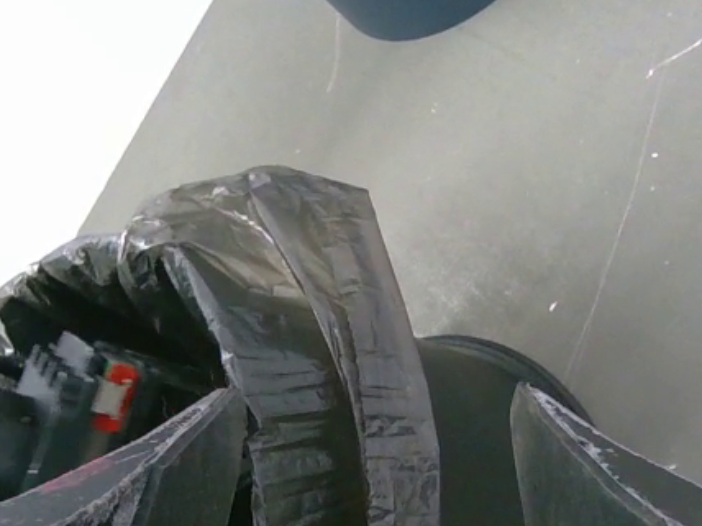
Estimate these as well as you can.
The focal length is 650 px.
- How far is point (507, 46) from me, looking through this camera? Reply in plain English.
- The estimated depth of point (507, 46) from the camera is 46 centimetres.
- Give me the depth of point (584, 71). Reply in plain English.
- The distance between the lens and point (584, 71) is 42 centimetres.
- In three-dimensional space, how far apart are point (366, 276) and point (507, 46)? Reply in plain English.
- The distance from point (366, 276) to point (507, 46) is 32 centimetres.
